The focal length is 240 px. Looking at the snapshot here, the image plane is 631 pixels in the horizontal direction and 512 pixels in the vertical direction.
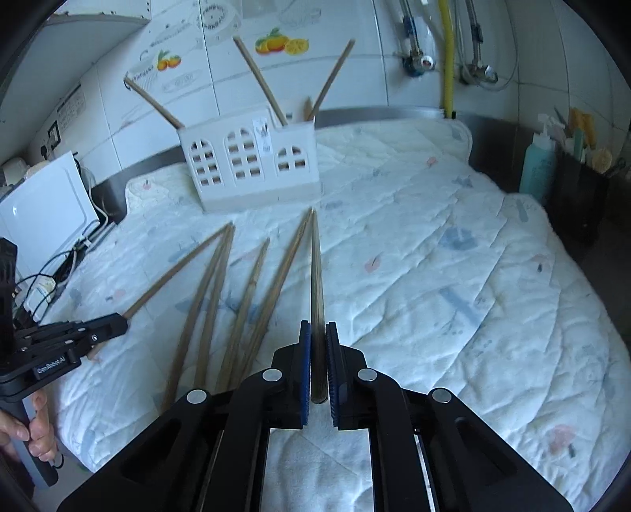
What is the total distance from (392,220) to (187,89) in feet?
1.592

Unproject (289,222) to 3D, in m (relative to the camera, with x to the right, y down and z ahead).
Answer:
(-0.030, -0.054, 0.285)

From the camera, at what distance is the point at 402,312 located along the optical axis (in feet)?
0.531

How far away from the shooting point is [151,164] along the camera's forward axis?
0.440m

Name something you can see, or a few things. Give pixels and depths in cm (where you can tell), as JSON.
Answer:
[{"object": "white utensil holder", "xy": [252, 173], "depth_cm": 30.8}, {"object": "white appliance", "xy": [47, 205]}, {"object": "teal bottle", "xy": [536, 166]}, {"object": "dark utensil pot", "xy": [580, 197]}]

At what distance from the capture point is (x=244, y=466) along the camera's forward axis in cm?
4.1

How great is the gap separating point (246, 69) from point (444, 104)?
391 millimetres

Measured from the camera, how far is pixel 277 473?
91mm

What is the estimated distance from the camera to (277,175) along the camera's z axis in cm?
31.1

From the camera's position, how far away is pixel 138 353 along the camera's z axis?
0.160m

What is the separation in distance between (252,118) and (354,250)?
0.209 meters

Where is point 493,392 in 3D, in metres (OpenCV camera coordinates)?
(0.106, 0.074, 0.101)

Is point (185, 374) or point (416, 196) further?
point (416, 196)

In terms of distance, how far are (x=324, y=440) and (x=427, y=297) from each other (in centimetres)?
12.2

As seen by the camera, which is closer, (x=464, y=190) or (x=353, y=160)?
(x=464, y=190)

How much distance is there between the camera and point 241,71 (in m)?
0.337

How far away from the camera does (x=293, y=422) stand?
67mm

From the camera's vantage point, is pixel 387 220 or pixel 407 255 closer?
pixel 407 255
